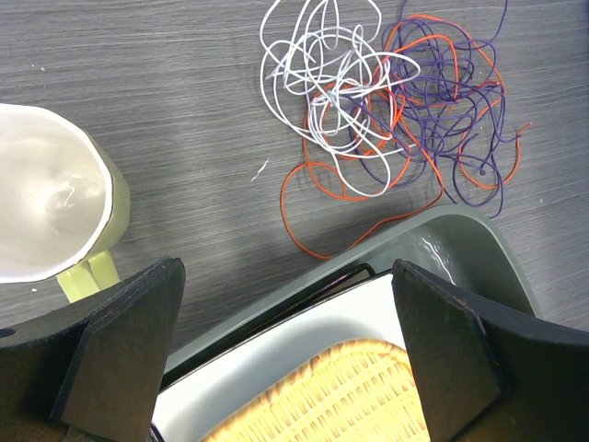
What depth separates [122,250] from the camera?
0.275 metres

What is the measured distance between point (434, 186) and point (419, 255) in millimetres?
70

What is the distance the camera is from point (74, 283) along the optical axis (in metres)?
0.178

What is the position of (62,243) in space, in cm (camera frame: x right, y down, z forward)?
(-16.5, 1.5, 25.3)

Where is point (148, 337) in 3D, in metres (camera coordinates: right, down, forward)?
(-0.046, 0.036, 0.113)

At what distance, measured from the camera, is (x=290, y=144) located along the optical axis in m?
0.313

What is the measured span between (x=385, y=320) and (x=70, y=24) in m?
0.333

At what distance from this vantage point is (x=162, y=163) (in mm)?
284

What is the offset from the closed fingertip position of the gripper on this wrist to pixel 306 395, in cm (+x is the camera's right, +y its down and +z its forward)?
(1.1, 9.9, 9.5)

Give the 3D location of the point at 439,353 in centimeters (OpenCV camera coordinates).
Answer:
(4.1, 3.7, 10.3)

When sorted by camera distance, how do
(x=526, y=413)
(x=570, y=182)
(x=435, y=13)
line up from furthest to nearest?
(x=570, y=182) > (x=435, y=13) > (x=526, y=413)

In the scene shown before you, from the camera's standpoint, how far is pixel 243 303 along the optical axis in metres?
0.299

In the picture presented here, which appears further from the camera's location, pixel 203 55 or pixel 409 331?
pixel 203 55

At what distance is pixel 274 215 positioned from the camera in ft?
1.011

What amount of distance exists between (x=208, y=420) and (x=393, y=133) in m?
0.281

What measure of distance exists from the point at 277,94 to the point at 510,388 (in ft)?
0.938

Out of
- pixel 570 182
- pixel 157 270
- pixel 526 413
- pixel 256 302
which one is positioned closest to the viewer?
pixel 526 413

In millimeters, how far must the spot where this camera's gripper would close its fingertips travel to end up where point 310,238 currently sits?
168

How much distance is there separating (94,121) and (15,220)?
9.1 cm

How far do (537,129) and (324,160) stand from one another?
253 mm

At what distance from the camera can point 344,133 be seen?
32.8 centimetres

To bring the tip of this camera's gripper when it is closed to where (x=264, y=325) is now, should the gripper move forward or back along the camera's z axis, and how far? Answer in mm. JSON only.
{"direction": "forward", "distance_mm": 127}

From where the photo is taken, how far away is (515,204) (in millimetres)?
379

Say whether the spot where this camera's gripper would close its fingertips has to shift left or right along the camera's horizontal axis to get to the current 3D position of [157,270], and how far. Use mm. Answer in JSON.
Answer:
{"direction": "left", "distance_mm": 45}

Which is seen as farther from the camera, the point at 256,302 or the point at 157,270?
the point at 256,302

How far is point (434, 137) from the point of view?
0.351 m

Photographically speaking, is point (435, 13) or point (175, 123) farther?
point (435, 13)
